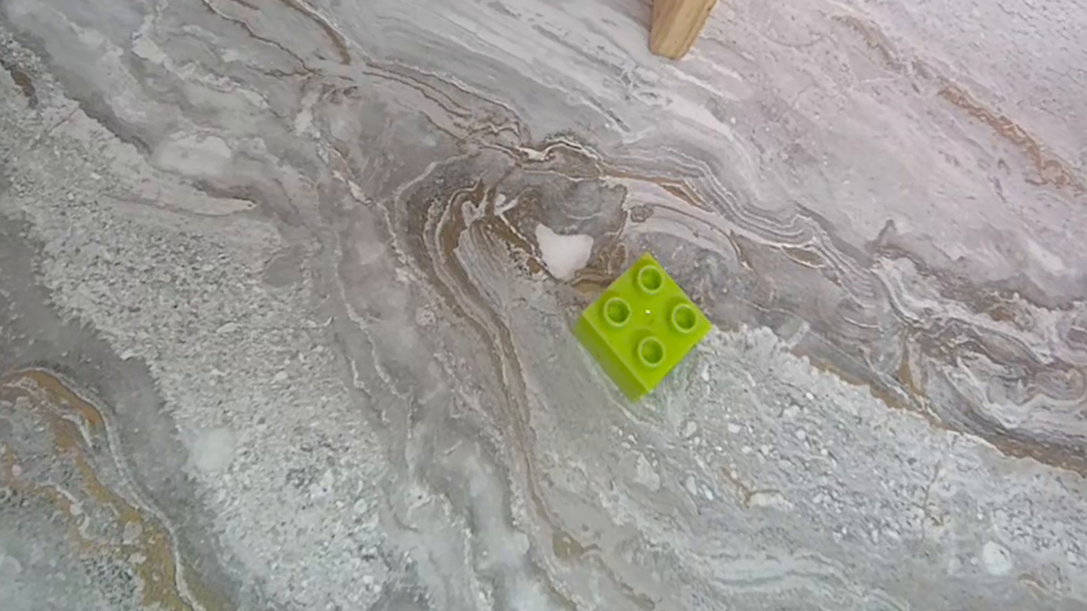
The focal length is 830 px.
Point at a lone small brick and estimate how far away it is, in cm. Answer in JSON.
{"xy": [643, 325], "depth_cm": 26.9}
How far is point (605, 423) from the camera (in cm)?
27.4
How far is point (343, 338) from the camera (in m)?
0.268
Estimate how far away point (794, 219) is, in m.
0.318
